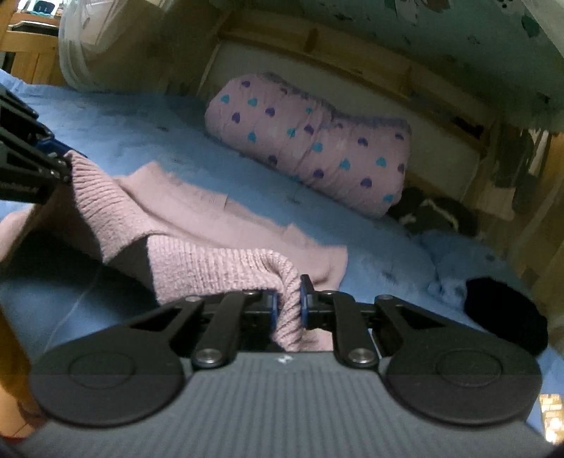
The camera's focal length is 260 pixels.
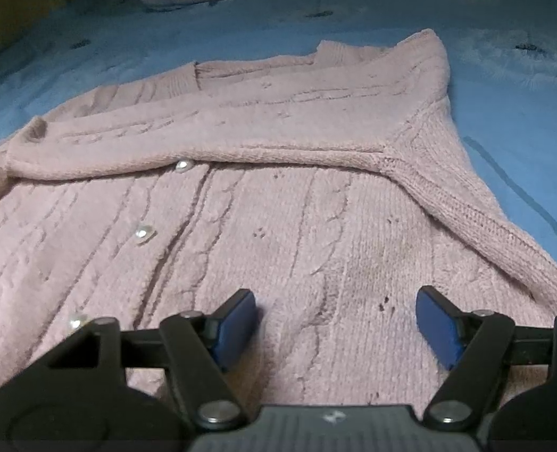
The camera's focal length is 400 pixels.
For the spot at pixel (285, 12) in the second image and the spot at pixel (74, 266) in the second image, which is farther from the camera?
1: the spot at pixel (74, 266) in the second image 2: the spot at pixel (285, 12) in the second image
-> 2
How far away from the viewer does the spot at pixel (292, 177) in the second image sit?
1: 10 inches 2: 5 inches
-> 1
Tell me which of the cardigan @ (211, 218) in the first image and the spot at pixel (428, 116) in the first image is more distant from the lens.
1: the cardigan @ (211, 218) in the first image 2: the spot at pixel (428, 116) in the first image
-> 2
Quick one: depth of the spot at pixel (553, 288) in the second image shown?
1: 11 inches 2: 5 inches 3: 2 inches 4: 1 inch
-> 2
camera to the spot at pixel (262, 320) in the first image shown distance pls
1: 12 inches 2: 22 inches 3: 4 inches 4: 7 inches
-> 3
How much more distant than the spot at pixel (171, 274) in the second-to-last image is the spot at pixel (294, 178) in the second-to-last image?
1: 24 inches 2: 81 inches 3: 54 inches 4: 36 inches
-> 4
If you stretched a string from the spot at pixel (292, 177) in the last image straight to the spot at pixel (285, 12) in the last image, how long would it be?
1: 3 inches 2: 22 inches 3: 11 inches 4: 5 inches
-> 2
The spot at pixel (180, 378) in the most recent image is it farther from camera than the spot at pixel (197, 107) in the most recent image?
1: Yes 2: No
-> 2
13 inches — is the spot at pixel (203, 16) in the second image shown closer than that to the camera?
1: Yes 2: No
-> 2
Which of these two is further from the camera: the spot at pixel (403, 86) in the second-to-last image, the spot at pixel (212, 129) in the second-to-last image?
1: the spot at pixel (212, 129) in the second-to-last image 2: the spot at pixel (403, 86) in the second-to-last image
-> 2
